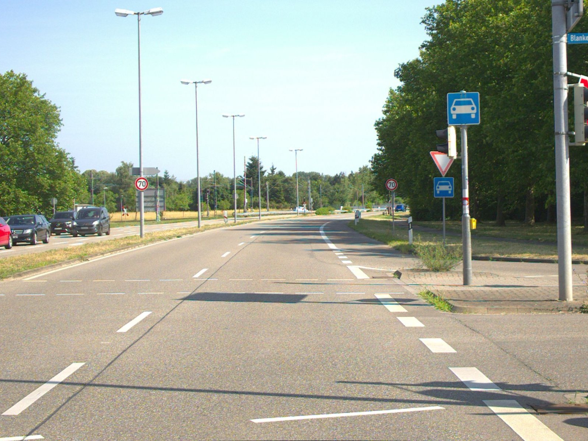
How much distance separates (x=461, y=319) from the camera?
1696cm

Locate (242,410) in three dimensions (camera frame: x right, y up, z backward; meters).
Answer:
(-0.38, -1.40, -9.36)

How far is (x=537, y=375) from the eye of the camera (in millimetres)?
11217

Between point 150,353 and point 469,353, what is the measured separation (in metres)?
3.25

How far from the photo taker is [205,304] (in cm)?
1956

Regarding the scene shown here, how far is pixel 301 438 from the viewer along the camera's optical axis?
8.21 metres

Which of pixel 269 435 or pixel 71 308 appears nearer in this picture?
pixel 269 435

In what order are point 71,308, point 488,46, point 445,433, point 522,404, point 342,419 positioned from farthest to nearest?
point 488,46, point 71,308, point 522,404, point 342,419, point 445,433

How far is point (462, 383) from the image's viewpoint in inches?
422

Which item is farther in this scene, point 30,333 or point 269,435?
point 30,333

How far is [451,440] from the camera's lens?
8155mm

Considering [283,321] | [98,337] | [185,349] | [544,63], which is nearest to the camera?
[185,349]

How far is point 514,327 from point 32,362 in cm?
618

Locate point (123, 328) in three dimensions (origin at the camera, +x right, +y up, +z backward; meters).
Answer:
(-2.10, -1.32, -15.52)

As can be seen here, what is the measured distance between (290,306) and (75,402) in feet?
30.9

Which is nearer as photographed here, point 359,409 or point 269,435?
point 269,435

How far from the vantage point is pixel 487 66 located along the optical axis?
216 ft

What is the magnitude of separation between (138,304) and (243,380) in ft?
28.9

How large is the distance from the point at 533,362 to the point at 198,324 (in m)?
5.42

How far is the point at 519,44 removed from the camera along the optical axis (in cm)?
5530

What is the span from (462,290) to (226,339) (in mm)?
7780

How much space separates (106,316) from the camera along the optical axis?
56.8 feet

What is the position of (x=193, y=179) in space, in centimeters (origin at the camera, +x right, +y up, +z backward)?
(-456, 185, -5697)
